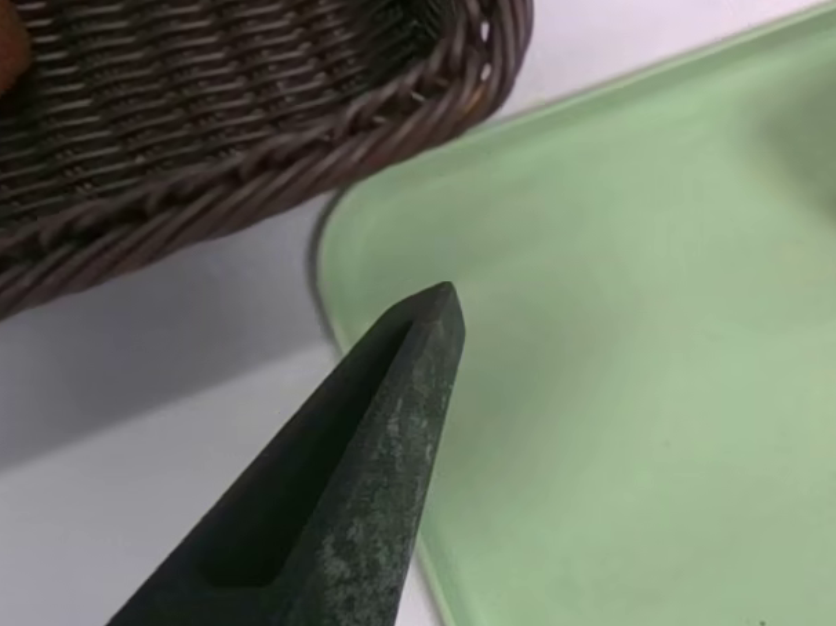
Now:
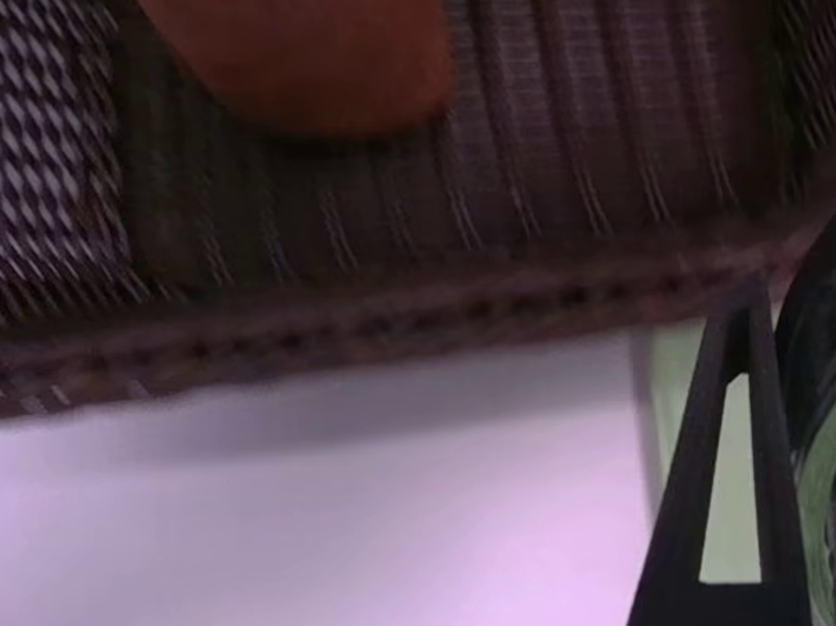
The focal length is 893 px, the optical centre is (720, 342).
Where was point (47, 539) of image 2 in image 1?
out of view
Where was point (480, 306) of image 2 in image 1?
[23, 251]
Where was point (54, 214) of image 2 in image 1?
out of view
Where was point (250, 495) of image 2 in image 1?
out of view
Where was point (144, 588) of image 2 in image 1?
out of view
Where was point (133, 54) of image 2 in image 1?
out of view
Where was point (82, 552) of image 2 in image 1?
out of view
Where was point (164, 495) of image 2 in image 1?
out of view
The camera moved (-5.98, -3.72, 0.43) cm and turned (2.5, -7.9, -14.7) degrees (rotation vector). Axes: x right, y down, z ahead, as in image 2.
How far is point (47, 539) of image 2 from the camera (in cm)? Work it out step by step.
Match in image 1: out of view, so can't triangulate
Depth by eye ~ 30.0 cm
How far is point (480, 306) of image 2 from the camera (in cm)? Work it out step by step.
Match in image 1: (23, 251)
Lens distortion: too large to triangulate
Depth by eye ~ 20.9 cm
